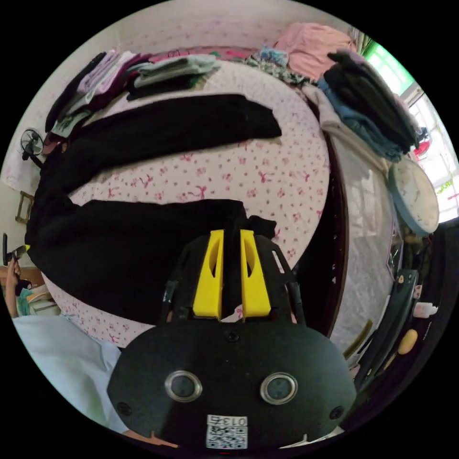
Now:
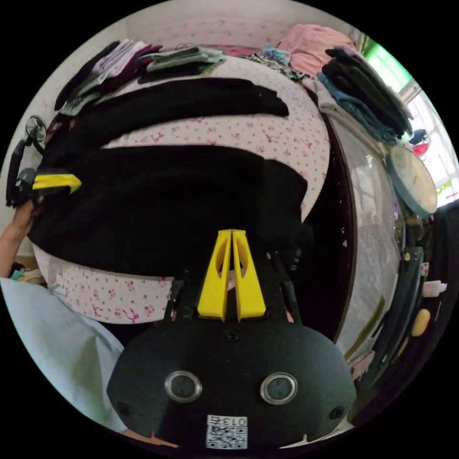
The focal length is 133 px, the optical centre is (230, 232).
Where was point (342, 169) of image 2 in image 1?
[339, 205]
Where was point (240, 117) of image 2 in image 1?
[232, 149]
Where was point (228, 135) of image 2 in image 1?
[218, 177]
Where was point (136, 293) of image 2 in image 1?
hidden
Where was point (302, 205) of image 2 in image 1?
[291, 252]
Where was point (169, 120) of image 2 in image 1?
[156, 157]
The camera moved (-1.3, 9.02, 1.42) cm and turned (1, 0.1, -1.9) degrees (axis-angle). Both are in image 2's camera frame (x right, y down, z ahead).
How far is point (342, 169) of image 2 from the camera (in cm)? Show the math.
Match in image 1: (339, 205)
Lens distortion: too large to triangulate
Depth by eye: about 20.8 cm
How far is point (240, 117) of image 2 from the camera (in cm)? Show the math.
Match in image 1: (232, 149)
Lens distortion: too large to triangulate
Depth by eye: about 23.0 cm
